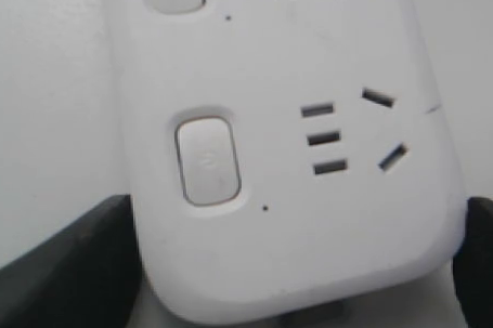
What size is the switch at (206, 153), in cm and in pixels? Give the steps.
Physical size: about 1.6 cm
Opposite edges: (201, 119), (215, 204)
Size in pixels = sqrt((215 - 201)^2 + (204 - 119)^2) = 86 px
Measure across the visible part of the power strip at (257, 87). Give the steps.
Physical size: about 6.1 cm
Opposite edges: (121, 108), (428, 63)
Size in pixels = sqrt((428 - 121)^2 + (108 - 63)^2) = 310 px
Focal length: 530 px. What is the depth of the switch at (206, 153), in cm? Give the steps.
Distance = focal length * physical size / size in pixels = 530 * 1.6 / 86 = 9.9 cm
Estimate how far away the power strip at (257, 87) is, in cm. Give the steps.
Distance = focal length * physical size / size in pixels = 530 * 6.1 / 310 = 10.4 cm
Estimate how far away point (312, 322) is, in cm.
12.3
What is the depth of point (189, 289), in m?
0.091
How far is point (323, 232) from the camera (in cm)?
9.6
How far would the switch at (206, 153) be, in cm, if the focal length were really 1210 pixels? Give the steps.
Distance = focal length * physical size / size in pixels = 1210 * 1.6 / 86 = 22.5 cm
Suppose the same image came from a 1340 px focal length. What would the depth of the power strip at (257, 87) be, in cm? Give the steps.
Distance = focal length * physical size / size in pixels = 1340 * 6.1 / 310 = 26.4 cm
